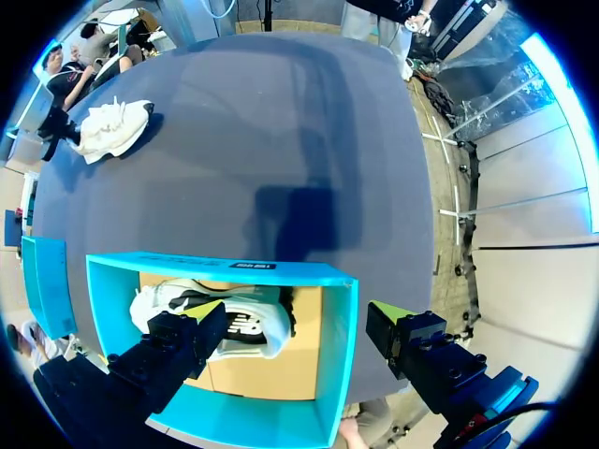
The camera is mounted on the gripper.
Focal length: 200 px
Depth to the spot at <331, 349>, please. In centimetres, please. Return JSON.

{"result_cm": 23.5}

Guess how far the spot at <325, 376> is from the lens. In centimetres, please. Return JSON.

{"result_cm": 25.1}

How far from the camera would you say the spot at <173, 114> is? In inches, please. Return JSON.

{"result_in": 12.8}

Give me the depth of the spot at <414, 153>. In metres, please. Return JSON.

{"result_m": 0.353}

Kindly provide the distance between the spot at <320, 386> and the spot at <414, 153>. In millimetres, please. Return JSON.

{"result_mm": 497}

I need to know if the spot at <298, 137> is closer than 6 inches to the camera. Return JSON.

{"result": false}

